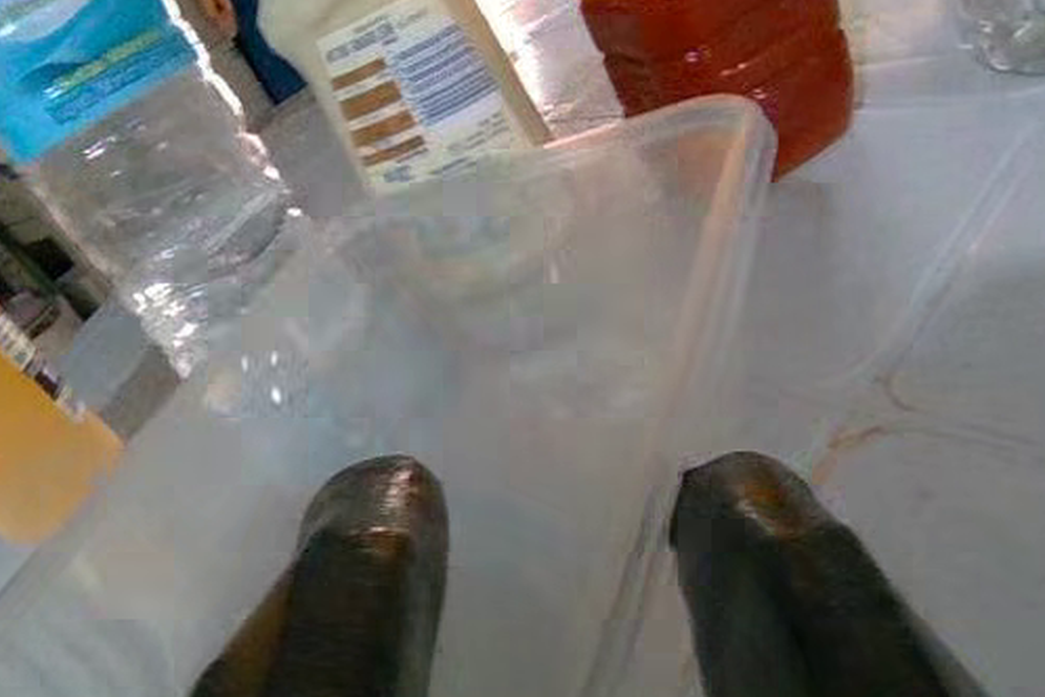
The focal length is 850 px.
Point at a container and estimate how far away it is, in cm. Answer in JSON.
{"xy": [387, 32], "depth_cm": 20.4}
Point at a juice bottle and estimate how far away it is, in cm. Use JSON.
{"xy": [689, 22], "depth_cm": 19.8}
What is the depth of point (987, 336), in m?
0.149
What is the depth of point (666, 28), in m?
0.200
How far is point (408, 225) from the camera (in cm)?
23.4
